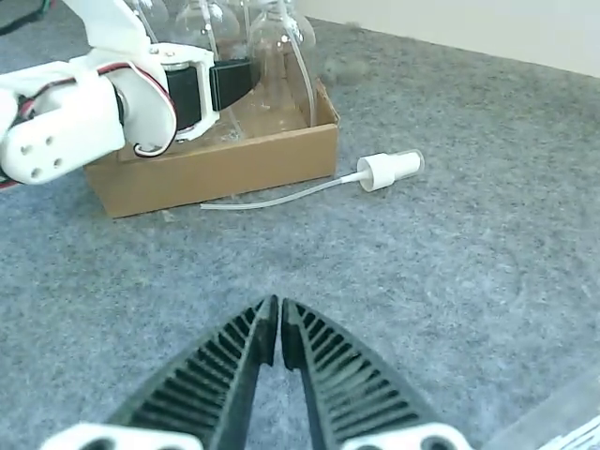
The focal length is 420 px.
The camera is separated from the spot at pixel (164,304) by 22.9 centimetres.
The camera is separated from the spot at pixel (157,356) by 20.9 centimetres.
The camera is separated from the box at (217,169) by 26.1 centimetres.
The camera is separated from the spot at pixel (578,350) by 20.4 centimetres.
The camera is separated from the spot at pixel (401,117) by 34.2 centimetres.
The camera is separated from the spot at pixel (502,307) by 22.1 centimetres.
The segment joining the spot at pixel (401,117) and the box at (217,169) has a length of 16.3 centimetres.
